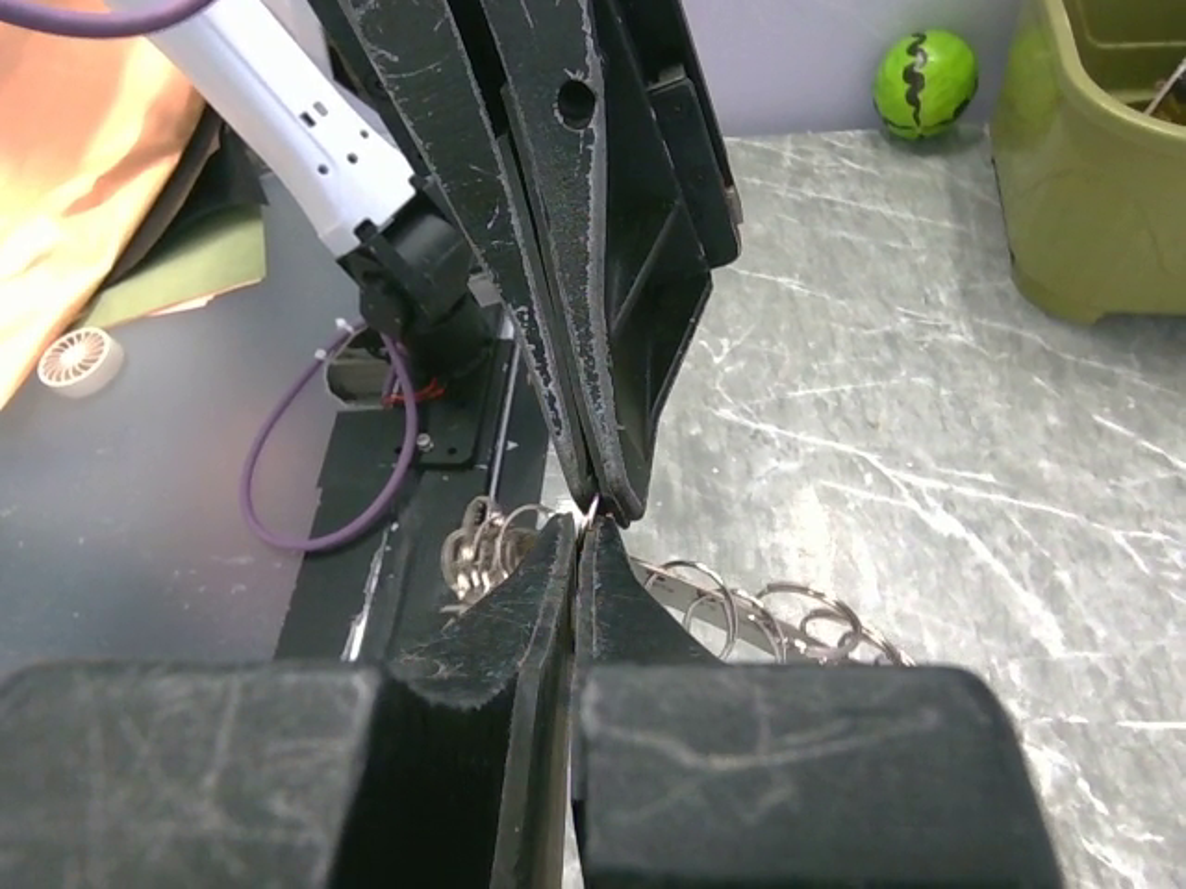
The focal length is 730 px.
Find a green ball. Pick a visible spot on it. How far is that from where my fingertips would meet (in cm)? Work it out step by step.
Where the fingertips would meet: pixel (580, 531), depth ≈ 14.9 cm
Green ball: pixel (929, 78), depth ≈ 57.9 cm
Ahead = object depth − fingertip depth = 57.9 − 14.9 = 43.0 cm
Right of the fingertips ≈ 26.4 cm
Down from the fingertips ≈ -30.9 cm
Distance = √(ahead² + right² + down²) = √(43.0² + 26.4² + (-30.9)²) = 59.2 cm
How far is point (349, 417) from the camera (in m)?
0.550
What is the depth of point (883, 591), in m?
0.434
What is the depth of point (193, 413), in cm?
57.7
